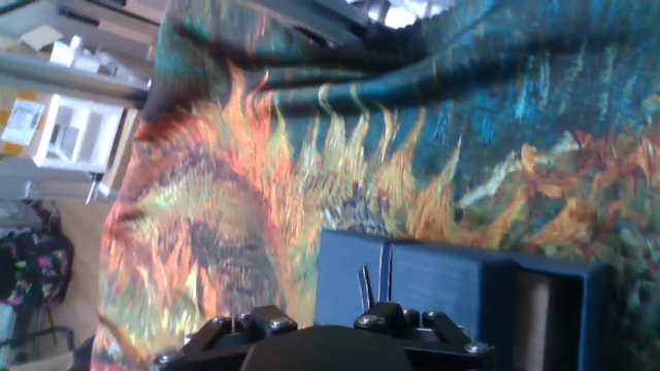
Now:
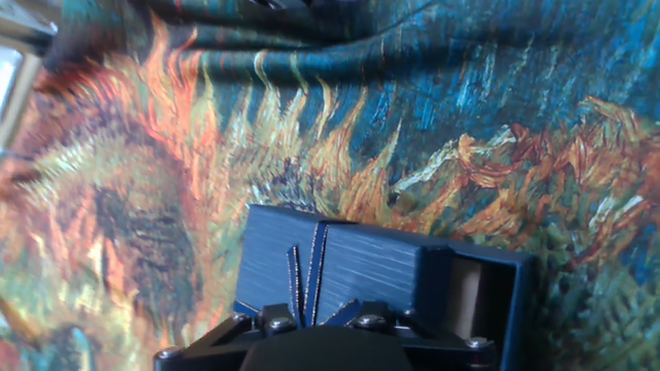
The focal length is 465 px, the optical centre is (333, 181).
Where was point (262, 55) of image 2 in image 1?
[325, 88]
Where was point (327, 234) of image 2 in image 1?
[392, 254]
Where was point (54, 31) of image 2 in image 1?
[148, 87]
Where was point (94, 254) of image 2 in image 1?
[190, 282]
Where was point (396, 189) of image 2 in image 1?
[461, 204]
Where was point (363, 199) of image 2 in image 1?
[429, 217]
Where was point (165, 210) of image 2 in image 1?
[249, 238]
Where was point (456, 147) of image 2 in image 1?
[519, 159]
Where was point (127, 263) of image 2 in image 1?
[219, 289]
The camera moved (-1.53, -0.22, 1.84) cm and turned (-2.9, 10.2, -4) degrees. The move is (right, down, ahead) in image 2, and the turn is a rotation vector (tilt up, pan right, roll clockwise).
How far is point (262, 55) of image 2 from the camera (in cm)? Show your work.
Same point in image 1: (325, 88)
Lens distortion: small
With the camera's turn undone = (325, 88) rotated by (2.9, -10.2, 4) degrees = (248, 58)
Shift in x = 248 - 262 = -14 px
Pixels from centre = 248 - 333 = -85 px
Depth = (focal length · move right - pixels from centre · move ahead) / shift = (465 · (-1.53) - (-85) · 1.84) / (-14) = (-711.45 - (-156.4)) / (-14) = -555.05 / (-14) = 39.6 cm
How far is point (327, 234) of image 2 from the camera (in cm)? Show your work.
Same point in image 1: (392, 254)
Lens distortion: small
With the camera's turn undone = (392, 254) rotated by (2.9, -10.2, 4) degrees = (304, 231)
Shift in x = 304 - 327 = -23 px
Pixels from centre = 304 - 333 = -29 px
Depth = (focal length · move right - pixels from centre · move ahead) / shift = (465 · (-1.53) - (-29) · 1.84) / (-23) = (-711.45 - (-53.36)) / (-23) = -658.09 / (-23) = 28.6 cm
